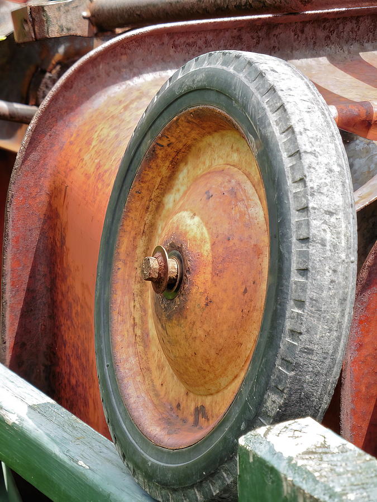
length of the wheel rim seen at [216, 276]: 7 inches
